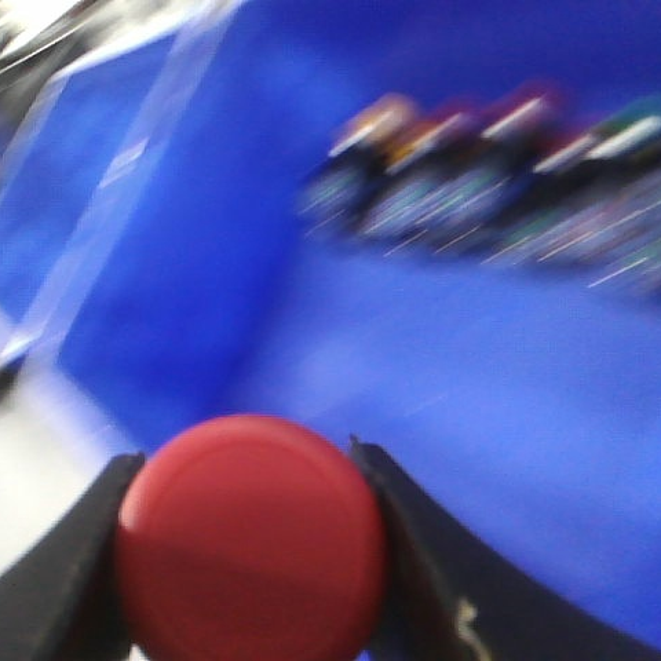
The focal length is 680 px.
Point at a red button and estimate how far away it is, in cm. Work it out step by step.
Pixel: (252, 558)
Edges: (117, 538), (383, 538)
Span in pixels = 383 - 117 = 266 px
Real span ≈ 3.5 cm
Depth = focal length · real span / span in pixels = 680 · 3.5 / 266 = 8.9 cm
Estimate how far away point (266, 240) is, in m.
0.571
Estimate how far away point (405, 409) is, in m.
0.431
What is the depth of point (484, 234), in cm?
40.5
